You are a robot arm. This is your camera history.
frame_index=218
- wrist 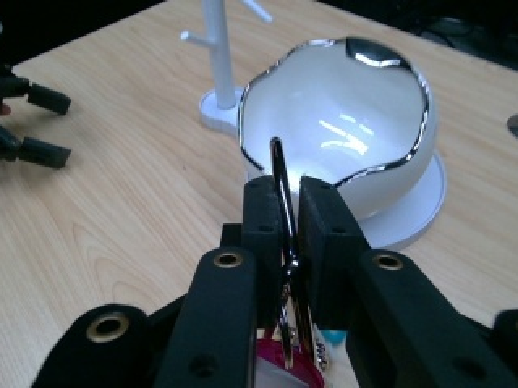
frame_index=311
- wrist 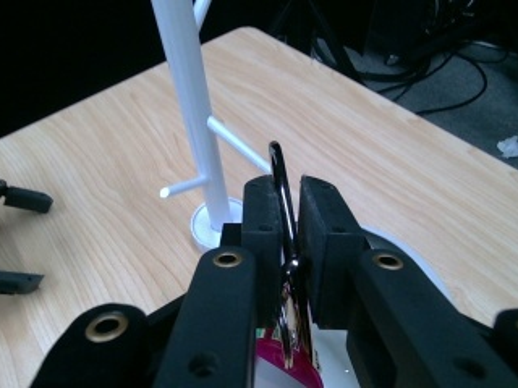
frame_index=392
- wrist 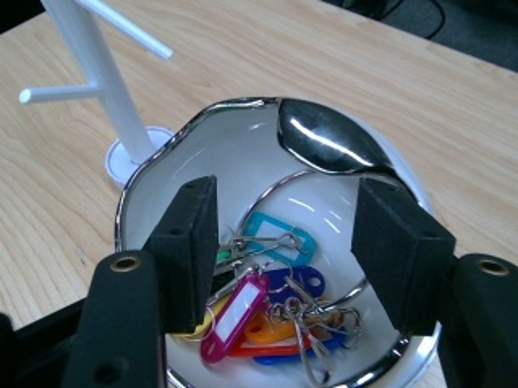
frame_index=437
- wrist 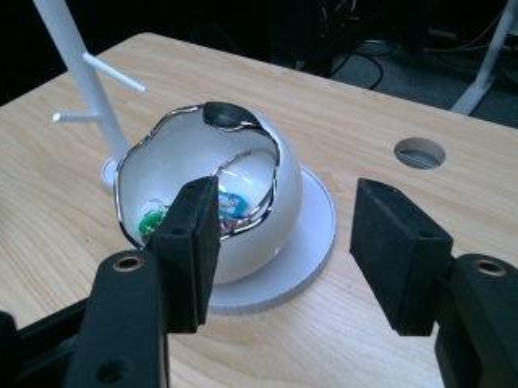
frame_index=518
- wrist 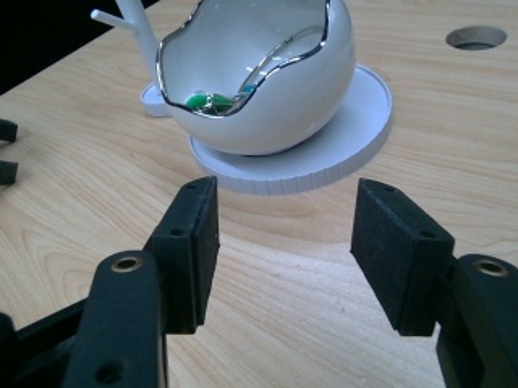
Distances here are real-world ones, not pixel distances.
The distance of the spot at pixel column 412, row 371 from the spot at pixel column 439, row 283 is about 108 mm.
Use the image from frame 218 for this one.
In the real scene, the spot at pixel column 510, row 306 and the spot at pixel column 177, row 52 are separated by 454 mm, point to point.
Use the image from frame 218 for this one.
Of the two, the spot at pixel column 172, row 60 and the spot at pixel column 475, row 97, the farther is the spot at pixel column 172, row 60.
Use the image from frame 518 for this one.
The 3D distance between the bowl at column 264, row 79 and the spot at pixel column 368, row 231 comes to 121 mm.
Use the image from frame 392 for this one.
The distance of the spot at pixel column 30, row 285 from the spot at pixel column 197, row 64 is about 241 mm.
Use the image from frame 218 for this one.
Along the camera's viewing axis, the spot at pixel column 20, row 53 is 778 mm out.
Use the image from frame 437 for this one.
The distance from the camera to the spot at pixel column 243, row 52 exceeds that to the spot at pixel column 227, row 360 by 1273 mm.
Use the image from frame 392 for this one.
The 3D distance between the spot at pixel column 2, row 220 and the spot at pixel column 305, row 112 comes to 253 mm.
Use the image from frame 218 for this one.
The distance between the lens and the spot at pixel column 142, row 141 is 364 mm.
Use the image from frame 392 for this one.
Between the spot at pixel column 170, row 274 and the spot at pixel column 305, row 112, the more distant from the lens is the spot at pixel column 305, row 112.
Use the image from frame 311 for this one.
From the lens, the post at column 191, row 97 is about 211 mm away.
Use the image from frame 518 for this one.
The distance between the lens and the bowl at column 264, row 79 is 189 mm.
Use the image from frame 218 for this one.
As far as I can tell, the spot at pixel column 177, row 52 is 473 mm from the camera.
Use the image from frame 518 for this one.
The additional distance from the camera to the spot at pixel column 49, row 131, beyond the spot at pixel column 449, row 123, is 136 mm.
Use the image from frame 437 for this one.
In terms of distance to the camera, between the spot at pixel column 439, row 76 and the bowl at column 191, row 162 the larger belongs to the spot at pixel column 439, row 76.
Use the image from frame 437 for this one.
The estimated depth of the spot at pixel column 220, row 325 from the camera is 261 mm.
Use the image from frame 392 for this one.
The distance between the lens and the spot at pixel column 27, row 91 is 166 mm.
